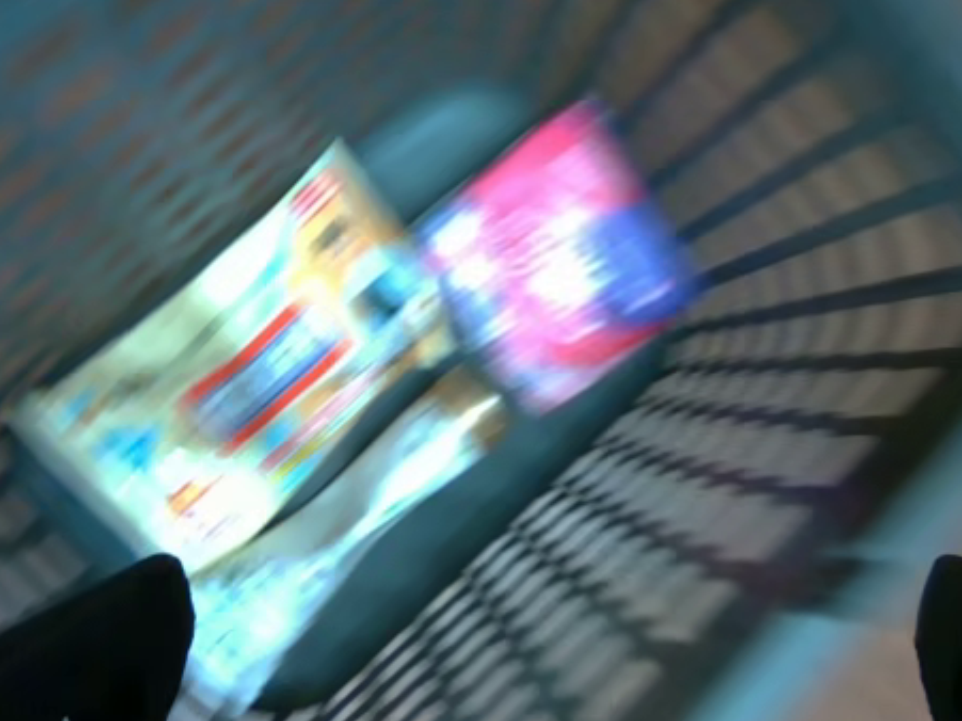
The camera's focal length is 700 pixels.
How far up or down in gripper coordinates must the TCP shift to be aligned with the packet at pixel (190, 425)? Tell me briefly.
Go 12.0 cm down.
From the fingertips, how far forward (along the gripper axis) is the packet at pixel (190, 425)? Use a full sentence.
Depth-wise, along the approach, the packet at pixel (190, 425) lies in front of the fingers by 23.2 cm.
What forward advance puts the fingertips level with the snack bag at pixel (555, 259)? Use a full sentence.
The gripper's remaining advance to be level with the snack bag at pixel (555, 259) is 28.8 cm.
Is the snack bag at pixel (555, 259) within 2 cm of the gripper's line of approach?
Nope
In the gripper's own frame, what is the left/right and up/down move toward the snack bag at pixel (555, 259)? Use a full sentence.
Move the gripper 0.7 cm to the right and 4.9 cm down.
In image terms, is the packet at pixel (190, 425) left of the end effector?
Yep
